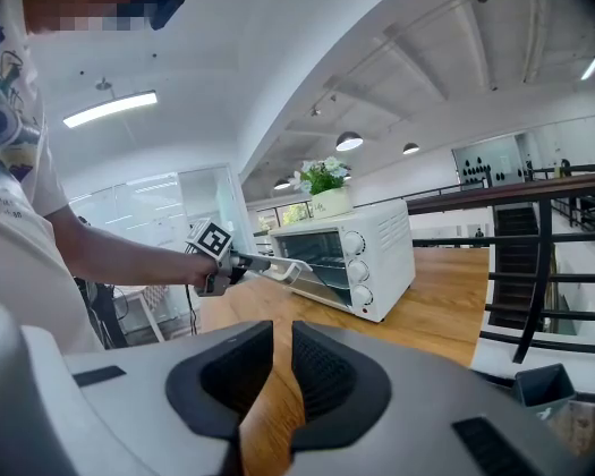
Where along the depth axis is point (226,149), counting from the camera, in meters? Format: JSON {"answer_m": 2.939}
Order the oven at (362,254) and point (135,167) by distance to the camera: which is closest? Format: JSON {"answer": "oven at (362,254)"}
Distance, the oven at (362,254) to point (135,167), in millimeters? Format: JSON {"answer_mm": 3552}
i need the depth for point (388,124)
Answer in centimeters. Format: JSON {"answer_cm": 425.0}
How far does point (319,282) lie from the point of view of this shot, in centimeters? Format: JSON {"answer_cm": 53.9}
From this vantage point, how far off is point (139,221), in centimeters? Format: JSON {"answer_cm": 211.9}
